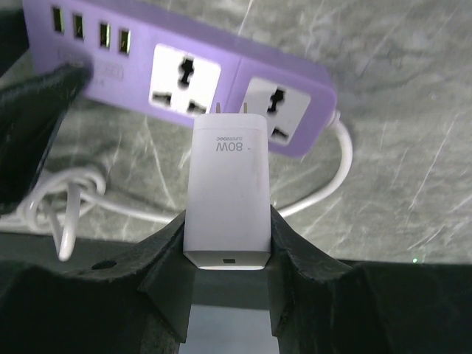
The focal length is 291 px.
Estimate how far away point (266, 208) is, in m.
0.10
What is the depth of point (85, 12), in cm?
13.2
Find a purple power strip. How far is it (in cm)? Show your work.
Pixel: (232, 63)
Opposite edges: (25, 23), (335, 115)
Size in the image = √((335 - 25)² + (115 - 23)²) = 323 px
Actual size ≈ 16.1 cm
Depth = focal length · actual size / size in the image = 291 · 16.1 / 323 = 14.5 cm
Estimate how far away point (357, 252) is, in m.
0.28
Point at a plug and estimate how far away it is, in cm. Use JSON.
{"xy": [227, 192], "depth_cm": 10.6}
